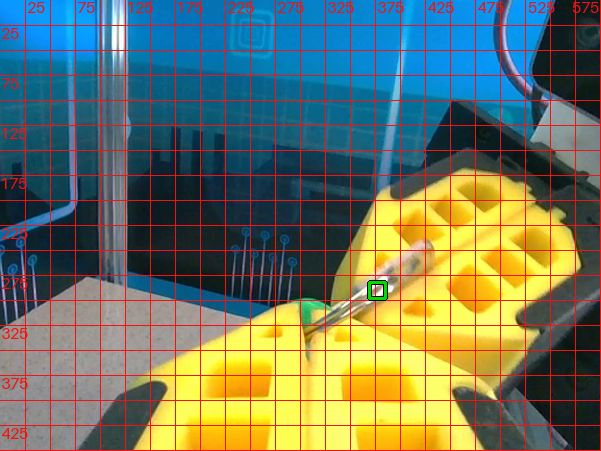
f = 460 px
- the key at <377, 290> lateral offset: 0.015m to the right
